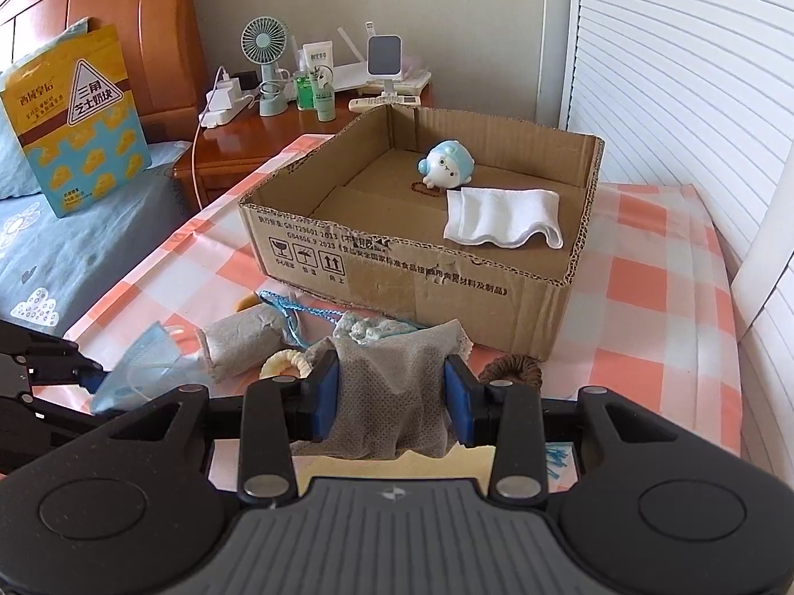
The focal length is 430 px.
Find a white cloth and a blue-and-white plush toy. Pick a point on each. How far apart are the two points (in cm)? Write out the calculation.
White cloth: at (505, 218), depth ≈ 36.7 cm
Blue-and-white plush toy: at (448, 166), depth ≈ 39.9 cm
Offset in the image plane ≈ 7.1 cm
Depth offset = 39.9 - 36.7 = 3.2 cm
Total distance = √(offset in the image plane² + depth offset²) = √(7.1² + 3.2²) = 7.8 cm
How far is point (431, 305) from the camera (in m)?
0.28
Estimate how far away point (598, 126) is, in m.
0.76
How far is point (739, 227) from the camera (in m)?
0.35
